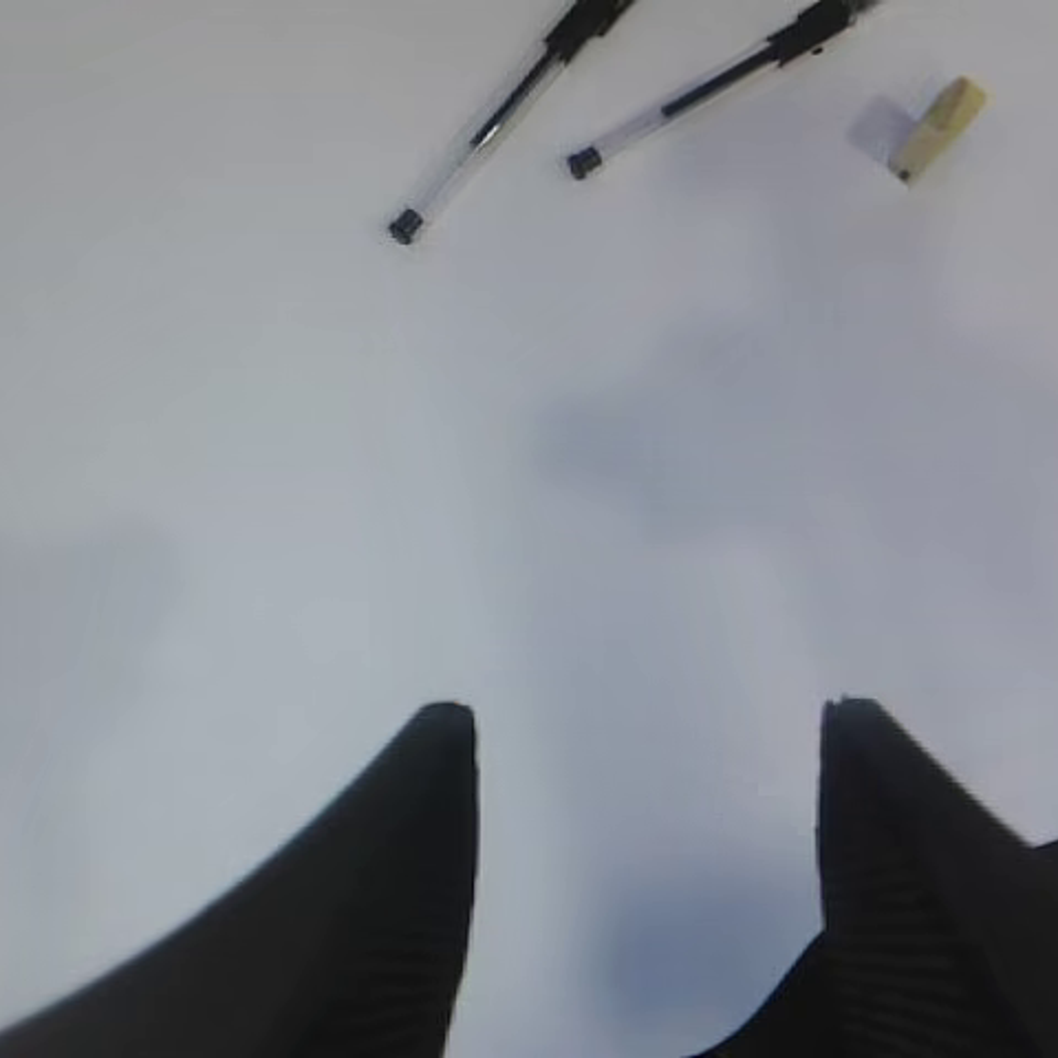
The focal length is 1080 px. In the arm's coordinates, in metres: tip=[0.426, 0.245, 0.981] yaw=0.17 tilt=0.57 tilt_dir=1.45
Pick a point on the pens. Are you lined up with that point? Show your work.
Pens: at (512, 109)
Where the gripper would land: (512, 721)
Error right in the image ~ -0.006 m
Error up in the image ~ 0.196 m
Image right, in the arm's axes = (cos(yaw), sin(yaw)) = (cos(0.17), sin(0.17)) = (0.986, 0.169)
Image up, in the arm's axes = (-sin(yaw), cos(yaw)) = (-0.169, 0.986)
Move = error right * image right + error up * image up = -0.006 * (0.986, 0.169) + 0.196 * (-0.169, 0.986) = (-0.039, 0.192) m
Target = tip + move = (0.426, 0.245) + (-0.039, 0.192) = (0.387, 0.437) m
Distance to move = sqrt((-0.039)**2 + 0.192**2) = 0.196 m
Lined up (within 0.02 m)? 0.196 >= 0.02, so no
